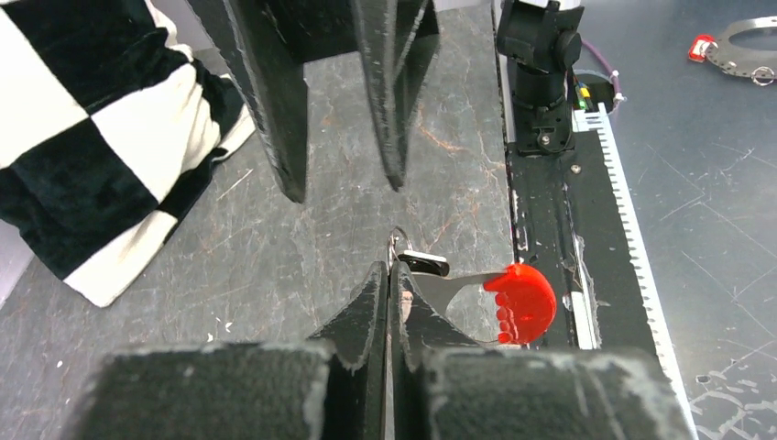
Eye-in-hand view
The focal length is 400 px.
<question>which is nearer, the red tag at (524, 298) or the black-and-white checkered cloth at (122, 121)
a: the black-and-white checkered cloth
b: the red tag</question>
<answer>b</answer>
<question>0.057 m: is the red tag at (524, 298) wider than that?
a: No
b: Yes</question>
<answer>a</answer>
